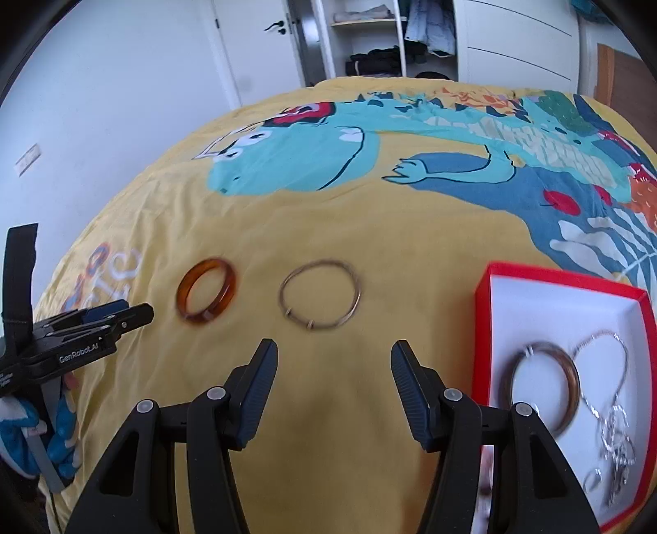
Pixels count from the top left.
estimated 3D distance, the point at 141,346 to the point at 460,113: 70.0cm
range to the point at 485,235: 20.4cm
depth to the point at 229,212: 30.4cm
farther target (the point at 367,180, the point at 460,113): The point at 460,113
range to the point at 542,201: 22.6cm
